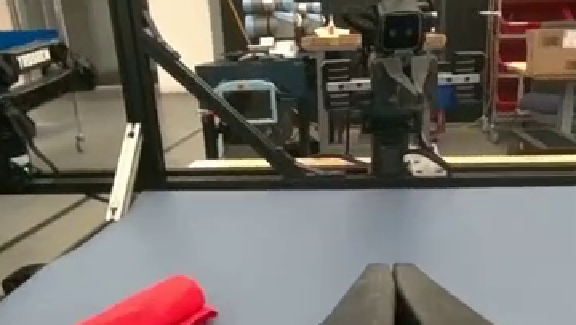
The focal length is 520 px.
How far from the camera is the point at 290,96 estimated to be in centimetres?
239.1

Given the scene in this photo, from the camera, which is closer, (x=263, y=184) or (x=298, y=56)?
(x=263, y=184)

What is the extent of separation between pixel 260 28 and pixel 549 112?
5.770 ft

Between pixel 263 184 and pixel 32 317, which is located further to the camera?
pixel 263 184

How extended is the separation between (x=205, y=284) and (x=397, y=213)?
25.5cm

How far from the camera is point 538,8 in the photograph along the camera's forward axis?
132.54 inches

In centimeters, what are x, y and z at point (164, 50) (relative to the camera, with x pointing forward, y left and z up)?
(73.6, 16.6, 15.2)

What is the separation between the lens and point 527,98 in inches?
118.35

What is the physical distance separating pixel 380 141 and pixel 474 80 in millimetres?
187

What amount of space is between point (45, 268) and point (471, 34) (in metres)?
3.576

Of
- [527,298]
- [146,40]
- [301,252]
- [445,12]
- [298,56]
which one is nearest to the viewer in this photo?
[527,298]

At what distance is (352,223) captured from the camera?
0.608m

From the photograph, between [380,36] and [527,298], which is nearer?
[527,298]

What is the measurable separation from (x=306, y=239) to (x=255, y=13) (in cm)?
213.4

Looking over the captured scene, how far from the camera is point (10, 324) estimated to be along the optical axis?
46.5 centimetres

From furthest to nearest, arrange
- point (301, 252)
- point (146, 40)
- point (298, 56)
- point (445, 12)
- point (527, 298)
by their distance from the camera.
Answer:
1. point (445, 12)
2. point (298, 56)
3. point (146, 40)
4. point (301, 252)
5. point (527, 298)

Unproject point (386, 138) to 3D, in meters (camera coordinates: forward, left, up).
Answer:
(0.728, -0.142, 0.034)

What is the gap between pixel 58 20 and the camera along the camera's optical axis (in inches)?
170.11

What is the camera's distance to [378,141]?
2.402ft

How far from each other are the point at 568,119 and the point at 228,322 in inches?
112.52

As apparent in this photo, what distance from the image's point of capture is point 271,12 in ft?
8.247

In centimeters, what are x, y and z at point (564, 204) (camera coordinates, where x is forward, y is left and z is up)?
(61.4, -34.9, -5.2)

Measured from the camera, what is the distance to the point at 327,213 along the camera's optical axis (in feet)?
2.120
